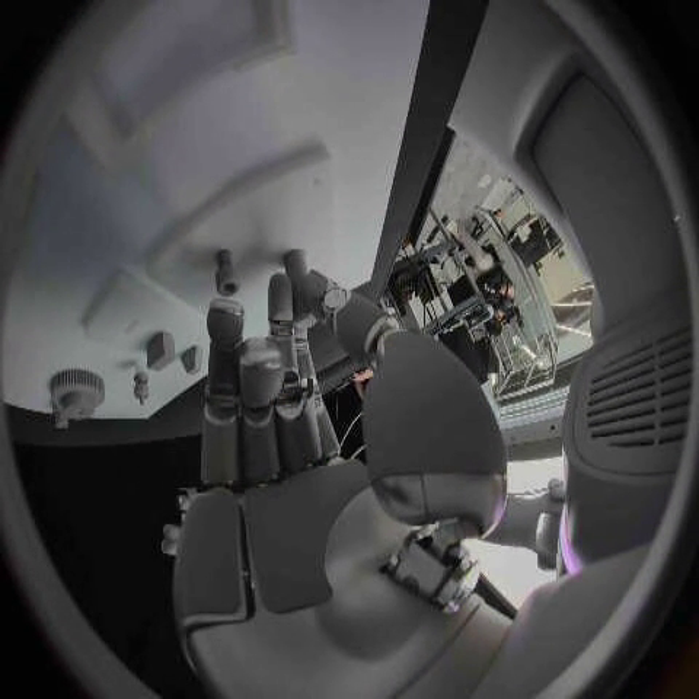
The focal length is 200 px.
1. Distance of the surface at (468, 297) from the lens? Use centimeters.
118.2 cm
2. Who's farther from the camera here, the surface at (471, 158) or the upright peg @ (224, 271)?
The surface at (471, 158)
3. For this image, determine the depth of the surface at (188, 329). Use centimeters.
13.3 cm
